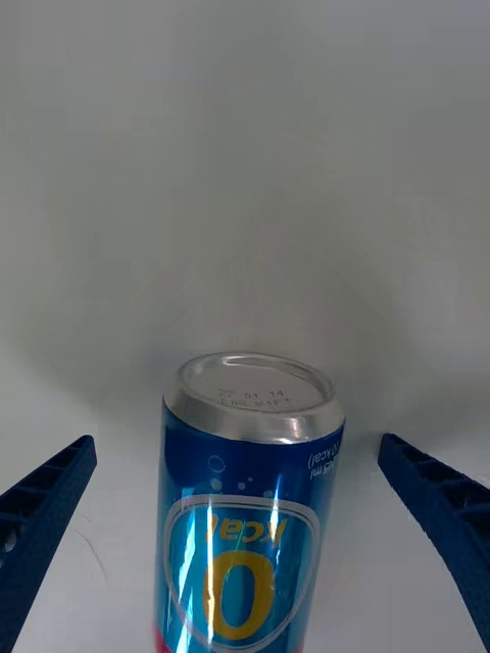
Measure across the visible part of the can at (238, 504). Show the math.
Physical span ≈ 4.7 cm
Edge pixels: (159, 500), (328, 509)
Apparent span = √((328 − 159)² + (509 − 500)²) = 169 px
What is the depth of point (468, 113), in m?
0.110
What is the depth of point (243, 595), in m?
0.102
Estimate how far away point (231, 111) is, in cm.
12.4
